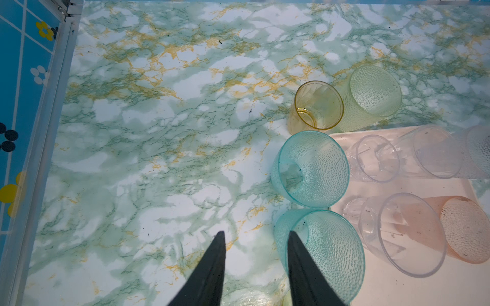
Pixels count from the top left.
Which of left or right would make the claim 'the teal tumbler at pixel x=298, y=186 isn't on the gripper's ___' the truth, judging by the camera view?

Left.

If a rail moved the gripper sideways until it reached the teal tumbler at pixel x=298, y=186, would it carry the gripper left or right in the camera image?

Right.

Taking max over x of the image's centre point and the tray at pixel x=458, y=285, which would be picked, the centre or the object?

The object.

